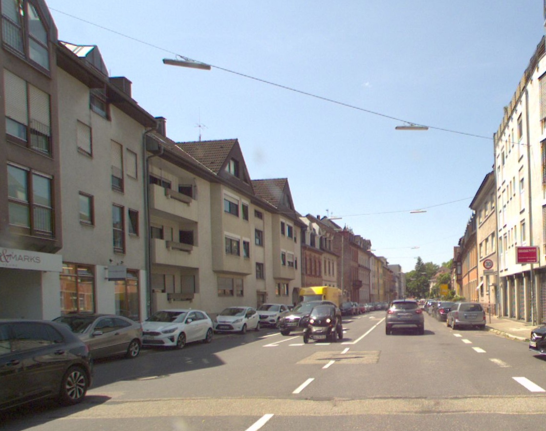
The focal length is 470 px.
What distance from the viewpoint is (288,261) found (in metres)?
46.0

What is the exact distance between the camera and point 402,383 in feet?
26.9

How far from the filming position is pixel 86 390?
28.2 ft

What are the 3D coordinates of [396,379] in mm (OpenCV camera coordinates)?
(2325, 3080, 8533)

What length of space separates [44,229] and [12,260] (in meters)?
1.82

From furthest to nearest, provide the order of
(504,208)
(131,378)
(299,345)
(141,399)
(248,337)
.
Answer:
1. (504,208)
2. (248,337)
3. (299,345)
4. (131,378)
5. (141,399)

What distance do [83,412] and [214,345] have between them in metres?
12.0

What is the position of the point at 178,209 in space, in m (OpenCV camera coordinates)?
(-4.90, -0.18, 29.02)

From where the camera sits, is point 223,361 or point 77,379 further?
point 223,361

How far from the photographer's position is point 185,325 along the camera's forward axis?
758 inches

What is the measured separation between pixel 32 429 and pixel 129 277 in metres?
18.8

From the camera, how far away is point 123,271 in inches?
888

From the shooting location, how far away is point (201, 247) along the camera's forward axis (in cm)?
3171

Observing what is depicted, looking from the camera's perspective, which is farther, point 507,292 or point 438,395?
point 507,292

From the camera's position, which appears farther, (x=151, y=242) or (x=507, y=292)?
(x=507, y=292)

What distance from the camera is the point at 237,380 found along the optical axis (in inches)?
370

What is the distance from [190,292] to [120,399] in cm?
2282

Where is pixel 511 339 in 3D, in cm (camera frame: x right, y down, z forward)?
(869, 437, 1558)

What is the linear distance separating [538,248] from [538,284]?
78.0 inches

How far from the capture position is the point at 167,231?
30.6 meters

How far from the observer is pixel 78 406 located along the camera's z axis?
8.10 meters

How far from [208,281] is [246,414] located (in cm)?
2602

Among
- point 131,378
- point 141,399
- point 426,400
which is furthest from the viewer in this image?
point 131,378
